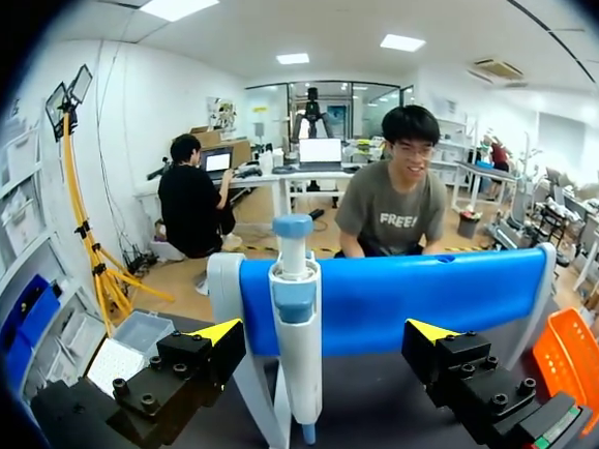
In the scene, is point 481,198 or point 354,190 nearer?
point 354,190

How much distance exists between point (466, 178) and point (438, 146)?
963mm

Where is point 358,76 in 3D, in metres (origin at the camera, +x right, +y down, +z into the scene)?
(1.322, -3.706, 4.378)

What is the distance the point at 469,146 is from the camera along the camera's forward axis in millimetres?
3352

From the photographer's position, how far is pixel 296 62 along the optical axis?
369.8 centimetres

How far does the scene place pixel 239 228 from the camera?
8.348 ft

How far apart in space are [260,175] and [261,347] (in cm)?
160.7

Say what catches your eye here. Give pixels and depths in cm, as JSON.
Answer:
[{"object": "blue stand", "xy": [394, 295], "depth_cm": 11.8}, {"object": "blue-and-white pipette", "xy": [296, 325], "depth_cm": 9.2}]

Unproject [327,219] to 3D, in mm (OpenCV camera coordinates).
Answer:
(333, -56, 2614)

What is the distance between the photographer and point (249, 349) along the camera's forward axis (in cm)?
12.8

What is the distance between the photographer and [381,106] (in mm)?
4757

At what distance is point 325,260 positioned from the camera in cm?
13.2

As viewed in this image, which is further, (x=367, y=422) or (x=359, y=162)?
(x=359, y=162)

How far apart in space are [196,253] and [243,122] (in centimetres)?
448.8

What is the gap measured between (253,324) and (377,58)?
4.917 meters

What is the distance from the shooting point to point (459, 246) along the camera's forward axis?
1.864 metres

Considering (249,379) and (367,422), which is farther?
(367,422)

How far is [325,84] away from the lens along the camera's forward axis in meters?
4.770
